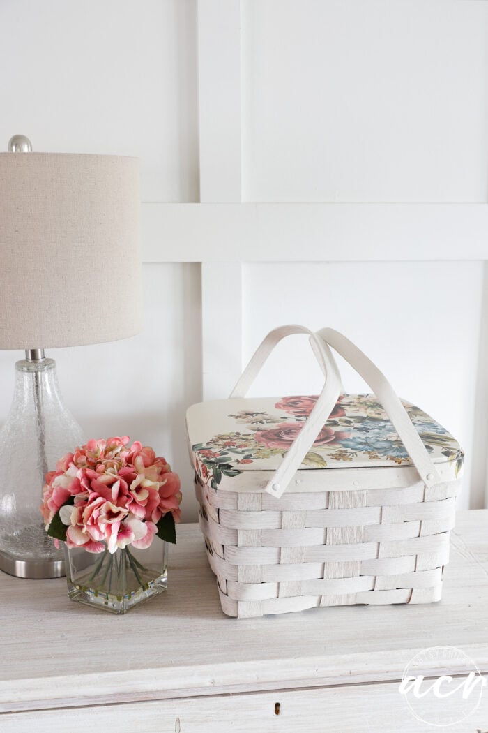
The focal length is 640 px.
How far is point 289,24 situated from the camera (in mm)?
1006

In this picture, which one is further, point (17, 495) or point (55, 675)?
point (17, 495)

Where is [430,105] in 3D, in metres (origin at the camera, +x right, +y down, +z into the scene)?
(0.31, -0.43, 1.06)

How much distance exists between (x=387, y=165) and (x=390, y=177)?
0.02m

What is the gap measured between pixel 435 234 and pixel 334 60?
1.06 feet

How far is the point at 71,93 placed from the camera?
98 centimetres

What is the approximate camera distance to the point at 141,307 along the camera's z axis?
2.71 ft

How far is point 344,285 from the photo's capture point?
1098 mm

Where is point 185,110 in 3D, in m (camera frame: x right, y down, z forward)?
(-0.09, -0.40, 1.01)

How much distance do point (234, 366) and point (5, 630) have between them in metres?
0.52

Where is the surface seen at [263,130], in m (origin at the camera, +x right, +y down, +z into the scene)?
(0.03, -0.38, 1.03)

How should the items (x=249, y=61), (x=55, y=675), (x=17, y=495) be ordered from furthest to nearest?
1. (x=249, y=61)
2. (x=17, y=495)
3. (x=55, y=675)

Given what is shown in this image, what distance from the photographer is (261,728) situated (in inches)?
28.8

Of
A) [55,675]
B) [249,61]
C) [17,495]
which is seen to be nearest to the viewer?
[55,675]

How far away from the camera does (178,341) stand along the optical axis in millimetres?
1082

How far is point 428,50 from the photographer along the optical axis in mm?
1043

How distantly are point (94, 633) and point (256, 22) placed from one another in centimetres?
90

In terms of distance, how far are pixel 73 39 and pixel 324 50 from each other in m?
0.39

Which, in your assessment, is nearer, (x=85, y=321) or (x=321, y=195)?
(x=85, y=321)

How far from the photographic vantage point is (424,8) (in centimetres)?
103

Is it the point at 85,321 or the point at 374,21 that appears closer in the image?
the point at 85,321

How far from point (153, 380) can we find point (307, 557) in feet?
1.46

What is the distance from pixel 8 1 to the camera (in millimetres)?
951
